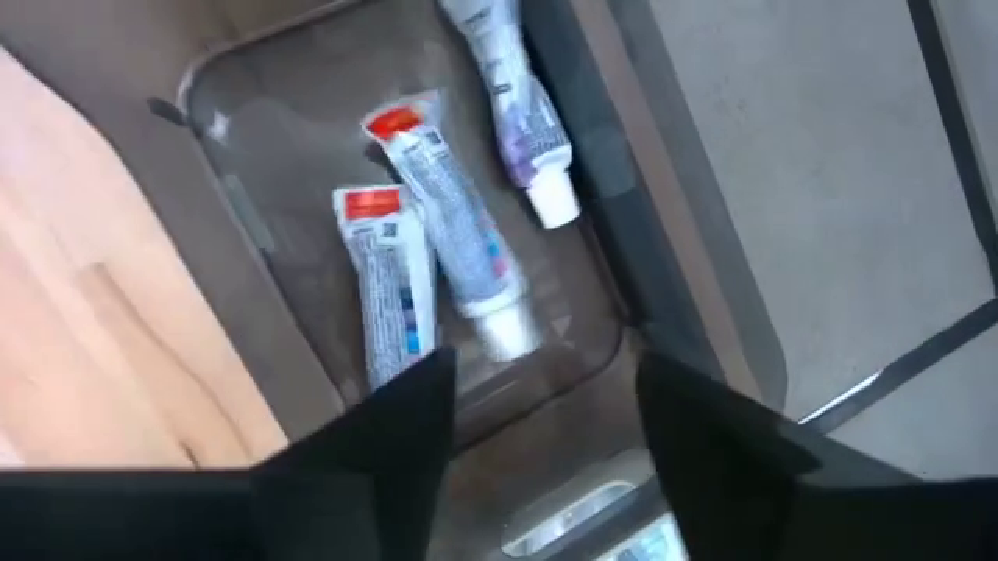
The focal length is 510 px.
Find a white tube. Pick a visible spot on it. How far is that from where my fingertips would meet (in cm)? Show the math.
Where the fingertips would meet: at (548, 370), depth ≈ 10.9 cm
White tube: at (379, 220), depth ≈ 17.8 cm
Forward = object depth - fingertip depth = 17.8 - 10.9 = 6.9 cm
Right of the fingertips ≈ -5.2 cm
Down from the fingertips ≈ -4.1 cm
Straight-line distance = √(forward² + right² + down²) = √(6.9² + (-5.2)² + (-4.1)²) = 9.6 cm
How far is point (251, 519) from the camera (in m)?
0.035
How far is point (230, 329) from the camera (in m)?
0.188
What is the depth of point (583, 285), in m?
0.220
